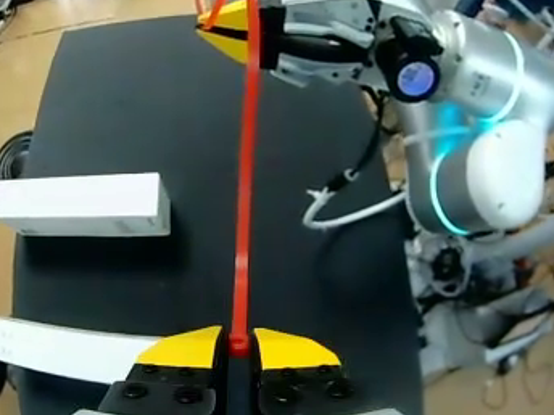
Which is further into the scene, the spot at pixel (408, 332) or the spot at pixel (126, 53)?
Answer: The spot at pixel (126, 53)
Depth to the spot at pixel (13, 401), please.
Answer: Approx. 37.4 in
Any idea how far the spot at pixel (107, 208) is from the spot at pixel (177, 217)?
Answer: Approx. 5.5 in
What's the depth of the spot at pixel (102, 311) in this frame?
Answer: Approx. 18.5 in
